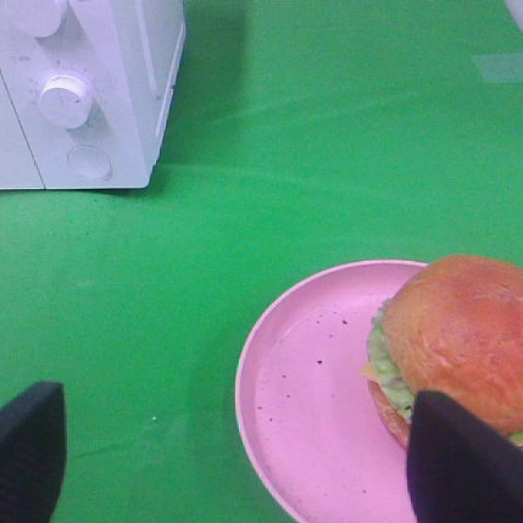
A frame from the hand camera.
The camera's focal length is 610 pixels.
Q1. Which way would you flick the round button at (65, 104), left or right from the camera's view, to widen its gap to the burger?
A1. Left

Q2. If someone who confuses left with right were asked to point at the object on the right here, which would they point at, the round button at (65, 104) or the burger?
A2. The round button

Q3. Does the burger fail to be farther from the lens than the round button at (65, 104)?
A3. Yes

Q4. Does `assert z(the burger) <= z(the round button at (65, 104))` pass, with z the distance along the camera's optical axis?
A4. Yes

